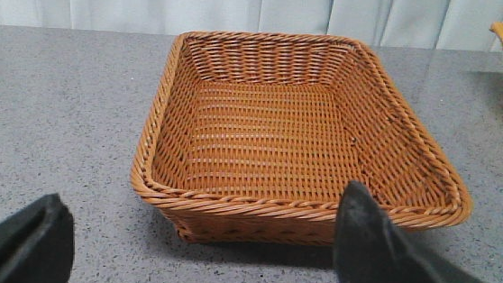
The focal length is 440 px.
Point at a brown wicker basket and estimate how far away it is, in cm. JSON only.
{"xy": [263, 123], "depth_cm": 49.9}
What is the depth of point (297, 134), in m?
0.482
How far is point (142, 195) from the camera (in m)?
0.298
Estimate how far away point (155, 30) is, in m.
0.758
